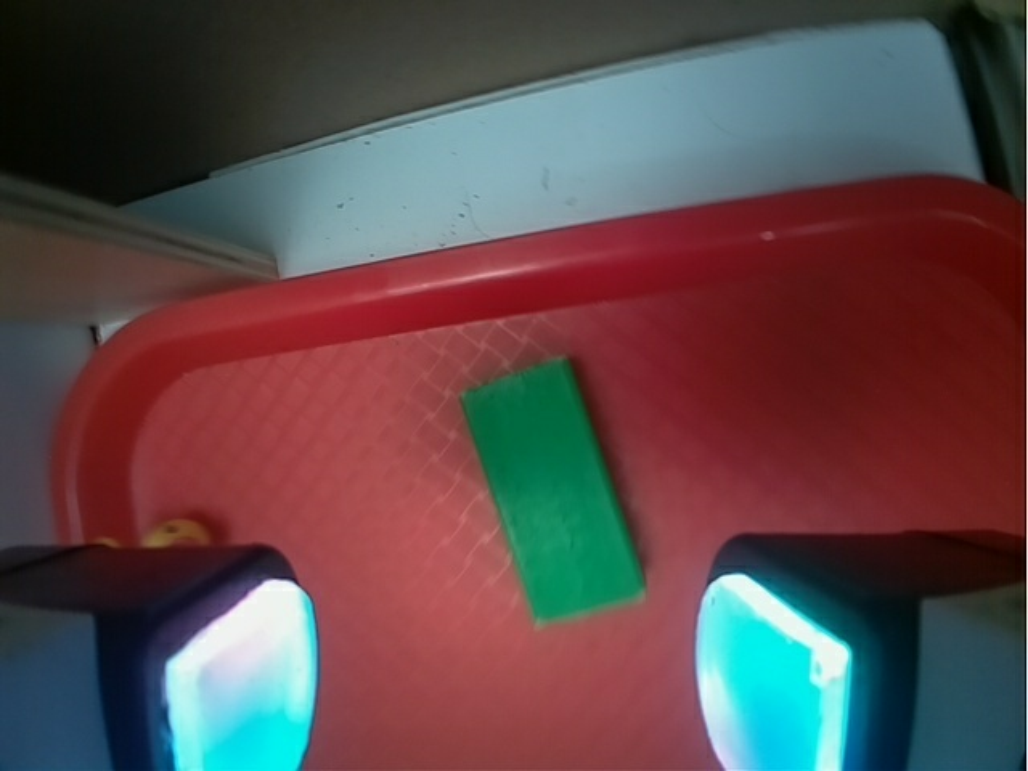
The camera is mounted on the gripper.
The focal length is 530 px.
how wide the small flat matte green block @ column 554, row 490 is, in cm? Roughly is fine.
~3 centimeters
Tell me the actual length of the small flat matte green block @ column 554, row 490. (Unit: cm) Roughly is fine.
~7 centimeters
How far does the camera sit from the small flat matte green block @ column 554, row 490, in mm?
~138 millimeters
